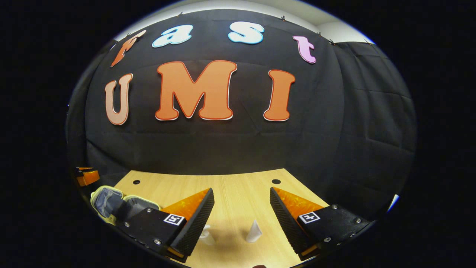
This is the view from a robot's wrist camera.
Which of these is closer to the viewer: the table @ 238,193 or the spot at pixel 191,97? Reply in plain English. Of the table @ 238,193 and the spot at pixel 191,97, the lower depth value goes to the spot at pixel 191,97.
Calculate the distance from the spot at pixel 191,97 to the table @ 238,193. No need to be exact. Reply in plain English. distance from the spot at pixel 191,97 to the table @ 238,193 is roughly 22 inches
Checking: how far is the spot at pixel 263,93 from my camera right now? No need to be exact. Reply in plain English. The scene depth at the spot at pixel 263,93 is 21 inches.
What's the depth of the spot at pixel 327,81 in this frame? No need to be exact. Reply in plain English. The photo places the spot at pixel 327,81 at a depth of 22 inches.
I'd like to know the distance between the spot at pixel 327,81 and the spot at pixel 280,87. No need to be exact. Reply in plain English. The Euclidean distance from the spot at pixel 327,81 to the spot at pixel 280,87 measures 16 inches.
Estimate the camera's range to the spot at pixel 277,51. No need to be exact. Reply in plain English. Relative to the camera, the spot at pixel 277,51 sits at a depth of 18 inches.
